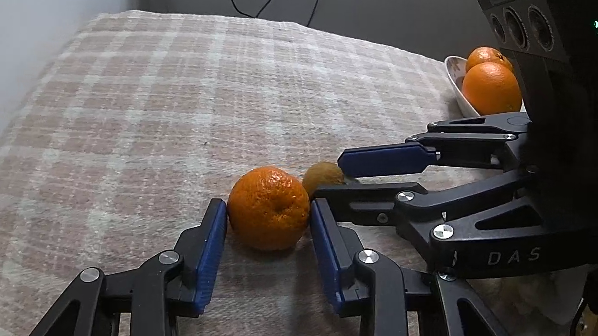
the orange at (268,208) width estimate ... 4cm
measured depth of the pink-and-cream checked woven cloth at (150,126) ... 16cm
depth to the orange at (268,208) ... 11cm
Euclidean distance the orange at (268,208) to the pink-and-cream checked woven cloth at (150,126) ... 10cm
